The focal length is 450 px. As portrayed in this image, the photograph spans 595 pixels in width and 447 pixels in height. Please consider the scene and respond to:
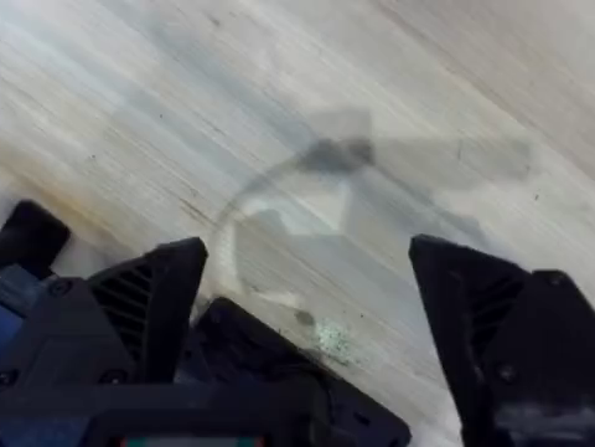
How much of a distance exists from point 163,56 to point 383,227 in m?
0.21

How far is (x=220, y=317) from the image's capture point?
0.36 m

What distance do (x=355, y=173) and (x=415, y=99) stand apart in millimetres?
69

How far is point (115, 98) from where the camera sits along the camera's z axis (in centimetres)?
34.3

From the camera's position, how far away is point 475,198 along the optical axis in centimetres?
34.0

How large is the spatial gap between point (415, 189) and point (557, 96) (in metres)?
0.12

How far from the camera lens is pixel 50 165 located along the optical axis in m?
0.36

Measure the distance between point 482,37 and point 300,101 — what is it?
0.447ft

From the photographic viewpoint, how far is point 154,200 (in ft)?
1.17

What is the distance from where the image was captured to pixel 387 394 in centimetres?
38.0

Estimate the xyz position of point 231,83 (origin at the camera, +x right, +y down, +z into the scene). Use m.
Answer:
(-0.049, -0.103, 0.335)

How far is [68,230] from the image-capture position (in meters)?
0.37

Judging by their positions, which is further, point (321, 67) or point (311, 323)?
point (311, 323)

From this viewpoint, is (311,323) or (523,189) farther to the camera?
(311,323)

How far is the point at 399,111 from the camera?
331mm

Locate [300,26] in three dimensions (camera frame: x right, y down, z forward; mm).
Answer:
(2, -141, 323)

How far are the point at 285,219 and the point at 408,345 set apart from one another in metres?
0.14

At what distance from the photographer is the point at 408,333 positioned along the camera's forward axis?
1.204 feet

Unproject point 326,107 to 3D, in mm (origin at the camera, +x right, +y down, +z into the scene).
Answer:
(22, -86, 334)

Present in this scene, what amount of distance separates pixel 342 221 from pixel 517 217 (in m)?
0.13

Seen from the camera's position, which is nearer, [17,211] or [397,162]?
[397,162]
